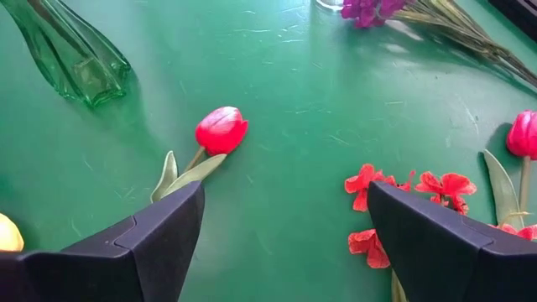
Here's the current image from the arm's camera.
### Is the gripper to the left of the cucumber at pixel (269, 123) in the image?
No cucumber in this image

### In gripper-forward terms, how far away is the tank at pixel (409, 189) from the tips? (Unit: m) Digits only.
Can't see any tank

